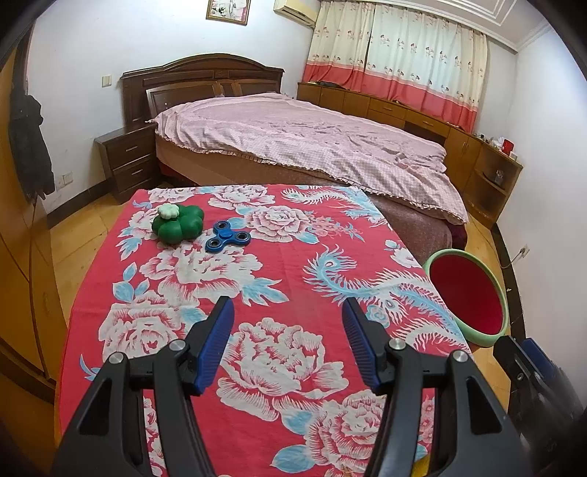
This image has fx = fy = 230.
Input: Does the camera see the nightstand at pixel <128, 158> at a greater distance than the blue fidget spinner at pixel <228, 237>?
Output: yes
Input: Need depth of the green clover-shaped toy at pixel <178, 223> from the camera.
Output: 33.0 cm
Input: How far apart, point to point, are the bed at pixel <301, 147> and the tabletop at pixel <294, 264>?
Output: 75.7 cm
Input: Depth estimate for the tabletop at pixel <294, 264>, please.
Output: 32.8 cm
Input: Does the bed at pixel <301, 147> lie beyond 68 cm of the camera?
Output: yes
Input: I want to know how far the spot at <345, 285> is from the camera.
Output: 30.6 cm
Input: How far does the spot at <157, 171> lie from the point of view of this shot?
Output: 146.6 cm
